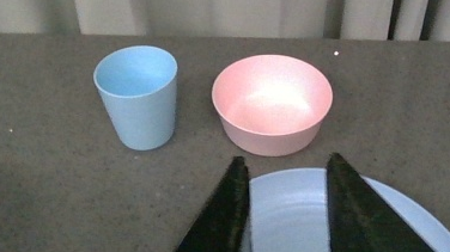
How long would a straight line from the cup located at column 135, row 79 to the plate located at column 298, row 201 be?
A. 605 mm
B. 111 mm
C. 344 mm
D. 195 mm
D
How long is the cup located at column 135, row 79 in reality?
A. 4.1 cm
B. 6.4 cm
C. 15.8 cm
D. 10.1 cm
D
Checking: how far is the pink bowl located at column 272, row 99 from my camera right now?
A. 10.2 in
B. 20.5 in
B
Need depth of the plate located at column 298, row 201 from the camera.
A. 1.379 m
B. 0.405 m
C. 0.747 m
B
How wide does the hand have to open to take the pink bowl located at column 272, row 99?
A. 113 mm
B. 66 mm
A
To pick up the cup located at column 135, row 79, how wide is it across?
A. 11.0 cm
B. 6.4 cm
B
